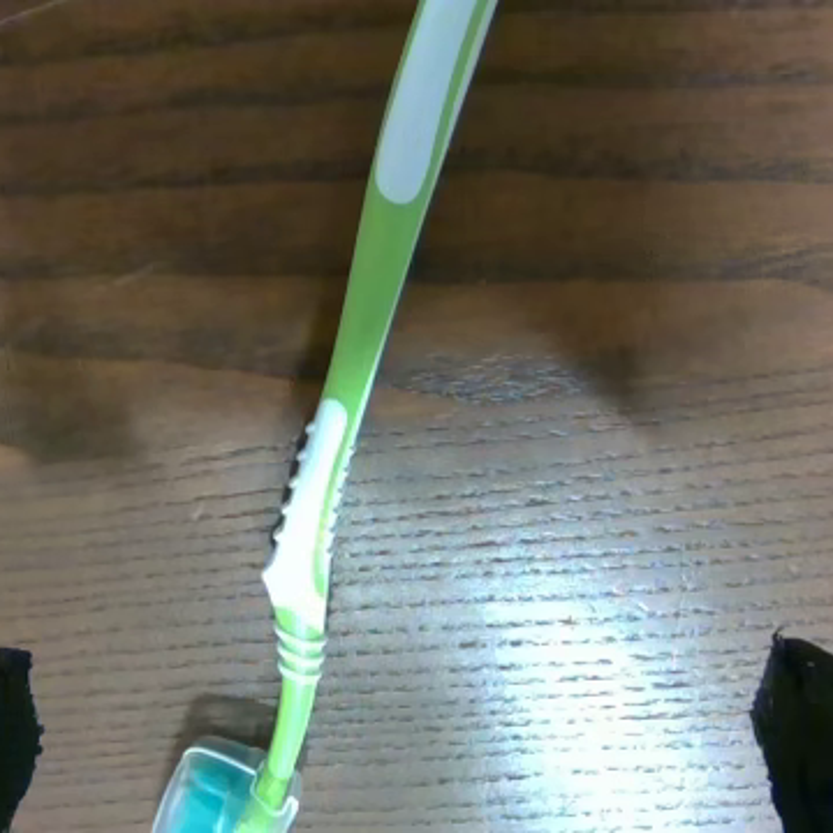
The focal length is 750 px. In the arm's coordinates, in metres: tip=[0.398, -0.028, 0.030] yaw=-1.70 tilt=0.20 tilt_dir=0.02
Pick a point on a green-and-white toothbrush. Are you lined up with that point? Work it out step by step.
Green-and-white toothbrush: at (299, 577)
Spot straight below the gripper: (382, 552)
Error right in the image ≈ -0.013 m
Error up in the image ≈ 0.000 m
Image right, in the arm's axes = (cos(yaw), sin(yaw)) = (cos(-1.70), sin(-1.70)) = (-0.129, -0.992)
Image up, in the arm's axes = (-sin(yaw), cos(yaw)) = (0.992, -0.129)
Move = error right × image right + error up × image up = -0.013 × (-0.129, -0.992) + 0.000 × (0.992, -0.129) = (0.002, 0.013) m
New position = tip + move = (0.398, -0.028) + (0.002, 0.013) = (0.400, -0.015) m
Distance to move = √(0.002² + 0.013²) = 0.013 m
Lined up (within 0.02 m)? 0.013 < 0.02, so yes
